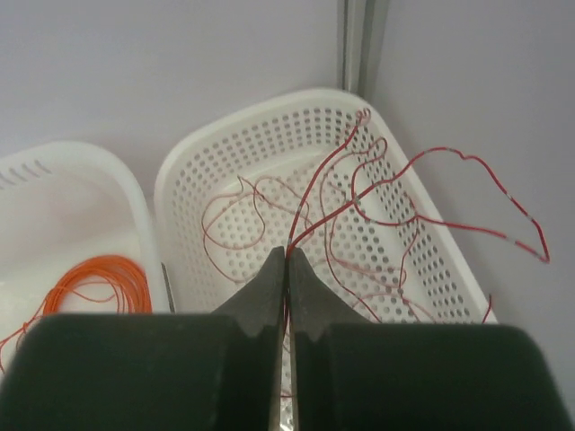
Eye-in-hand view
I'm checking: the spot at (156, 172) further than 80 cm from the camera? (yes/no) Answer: no
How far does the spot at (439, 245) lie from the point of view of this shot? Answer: 31.0 cm
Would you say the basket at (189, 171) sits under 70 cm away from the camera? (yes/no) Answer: yes
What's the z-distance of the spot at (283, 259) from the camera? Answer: 12.7 cm
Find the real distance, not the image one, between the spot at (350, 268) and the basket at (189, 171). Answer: 20.5 cm
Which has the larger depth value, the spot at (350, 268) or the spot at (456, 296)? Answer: the spot at (350, 268)
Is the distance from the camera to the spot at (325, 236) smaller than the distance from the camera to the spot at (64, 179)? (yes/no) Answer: no
